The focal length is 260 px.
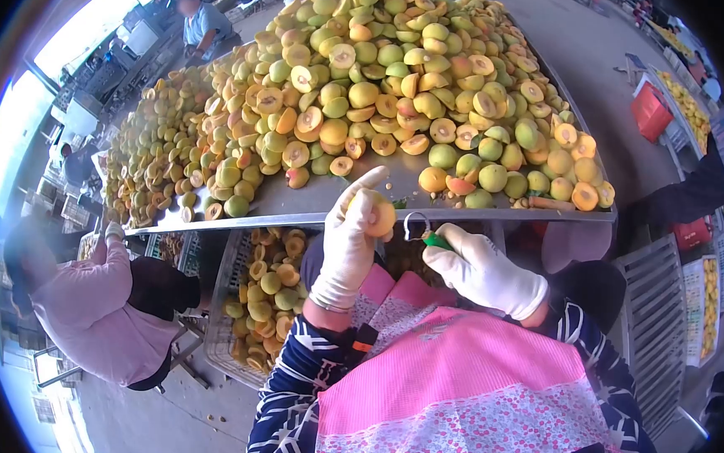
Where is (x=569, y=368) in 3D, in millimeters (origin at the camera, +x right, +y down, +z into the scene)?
(216, 142, 167)

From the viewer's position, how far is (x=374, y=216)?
322 millimetres

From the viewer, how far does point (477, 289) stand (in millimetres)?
252

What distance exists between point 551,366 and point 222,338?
0.924m

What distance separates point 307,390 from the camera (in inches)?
11.76

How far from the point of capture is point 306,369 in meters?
0.307

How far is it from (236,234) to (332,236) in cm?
60.2

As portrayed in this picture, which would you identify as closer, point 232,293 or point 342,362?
point 342,362

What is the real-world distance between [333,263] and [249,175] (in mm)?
449

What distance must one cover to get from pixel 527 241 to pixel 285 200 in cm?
86.6

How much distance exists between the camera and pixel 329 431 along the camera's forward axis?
182 millimetres

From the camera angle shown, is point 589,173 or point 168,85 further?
point 168,85

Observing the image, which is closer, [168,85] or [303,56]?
[303,56]

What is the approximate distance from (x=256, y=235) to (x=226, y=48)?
176.2cm

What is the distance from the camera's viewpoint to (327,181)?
61.7 centimetres

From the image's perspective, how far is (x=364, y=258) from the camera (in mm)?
331

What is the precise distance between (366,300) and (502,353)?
0.284 m

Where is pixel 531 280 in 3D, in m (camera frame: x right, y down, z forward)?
(0.198, 0.060, 0.247)

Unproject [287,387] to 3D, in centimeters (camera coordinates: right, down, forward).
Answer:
(-10.6, 22.1, 29.4)

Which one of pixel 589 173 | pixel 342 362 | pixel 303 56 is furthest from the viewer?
pixel 303 56

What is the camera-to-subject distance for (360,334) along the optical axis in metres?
0.351

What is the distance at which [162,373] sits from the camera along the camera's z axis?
0.606 m

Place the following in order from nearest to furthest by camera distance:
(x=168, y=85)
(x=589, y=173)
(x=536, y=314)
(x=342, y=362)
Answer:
1. (x=536, y=314)
2. (x=342, y=362)
3. (x=589, y=173)
4. (x=168, y=85)
